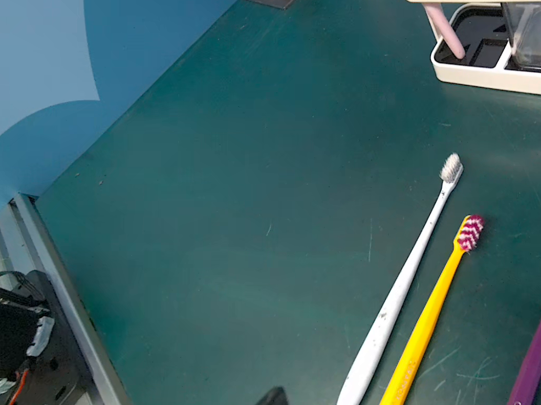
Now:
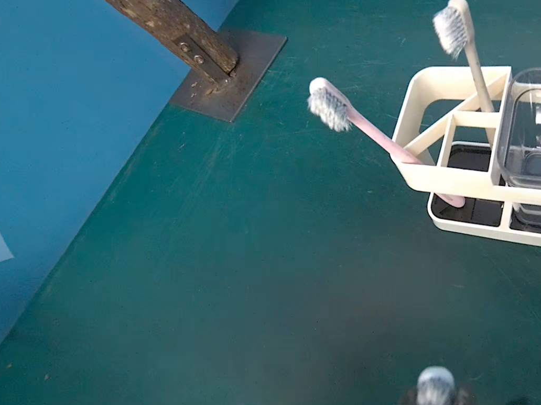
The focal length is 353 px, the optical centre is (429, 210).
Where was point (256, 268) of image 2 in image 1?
[275, 110]
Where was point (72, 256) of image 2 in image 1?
[140, 104]
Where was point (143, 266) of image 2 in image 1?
[190, 110]
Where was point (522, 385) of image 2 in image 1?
[486, 203]
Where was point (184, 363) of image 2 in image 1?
[201, 177]
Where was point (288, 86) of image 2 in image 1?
out of view
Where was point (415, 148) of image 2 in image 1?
out of view
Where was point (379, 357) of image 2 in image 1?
[360, 177]
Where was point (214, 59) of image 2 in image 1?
out of view
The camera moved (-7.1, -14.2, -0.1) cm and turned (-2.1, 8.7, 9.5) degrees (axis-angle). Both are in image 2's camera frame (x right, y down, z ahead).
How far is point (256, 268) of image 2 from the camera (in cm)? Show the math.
Same point in image 1: (275, 110)
Lens distortion: small, but non-square pixels can throw off triangulation
Depth ≈ 37.1 cm
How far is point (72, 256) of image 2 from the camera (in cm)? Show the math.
Same point in image 1: (140, 104)
Lens distortion: small, but non-square pixels can throw off triangulation
Depth ≈ 45.3 cm
